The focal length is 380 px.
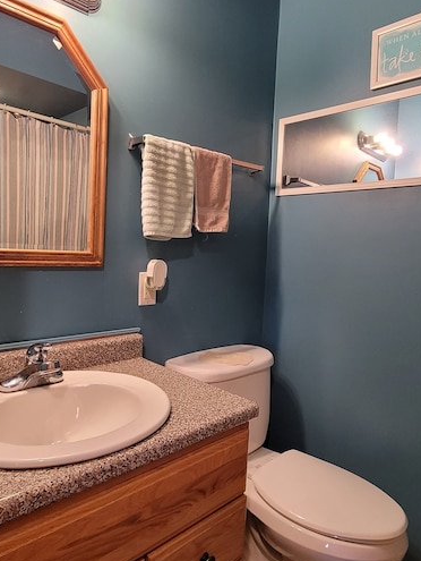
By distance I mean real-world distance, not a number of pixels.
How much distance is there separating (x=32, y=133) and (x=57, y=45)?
0.87 feet

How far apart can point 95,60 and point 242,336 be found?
120cm

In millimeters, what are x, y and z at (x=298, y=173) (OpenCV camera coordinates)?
(394, -478, 1724)

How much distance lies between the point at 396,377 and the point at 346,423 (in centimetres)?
29

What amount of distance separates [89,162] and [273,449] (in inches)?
59.2

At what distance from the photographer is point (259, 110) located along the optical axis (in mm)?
1713

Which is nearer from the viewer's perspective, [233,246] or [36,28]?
[36,28]

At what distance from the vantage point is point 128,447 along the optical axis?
0.71 metres

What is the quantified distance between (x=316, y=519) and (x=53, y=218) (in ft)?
3.74

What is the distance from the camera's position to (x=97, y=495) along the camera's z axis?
66 cm

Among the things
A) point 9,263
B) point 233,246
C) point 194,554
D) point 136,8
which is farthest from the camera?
point 233,246

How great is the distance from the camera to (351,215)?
5.03 ft

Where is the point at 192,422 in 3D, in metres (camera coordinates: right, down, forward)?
(-0.04, 0.31, 0.83)

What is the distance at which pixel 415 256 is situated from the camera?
4.51 feet

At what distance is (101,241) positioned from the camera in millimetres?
1216

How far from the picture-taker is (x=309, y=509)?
1.12 m

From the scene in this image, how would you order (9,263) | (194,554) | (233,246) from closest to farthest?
(194,554), (9,263), (233,246)

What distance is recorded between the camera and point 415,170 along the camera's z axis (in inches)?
54.0

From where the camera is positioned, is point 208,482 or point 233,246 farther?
point 233,246

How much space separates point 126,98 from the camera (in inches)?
49.2

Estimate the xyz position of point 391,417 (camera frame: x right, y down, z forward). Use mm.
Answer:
(680, 516, 1449)

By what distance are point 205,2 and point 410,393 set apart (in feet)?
5.39

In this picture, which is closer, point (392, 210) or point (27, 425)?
point (27, 425)
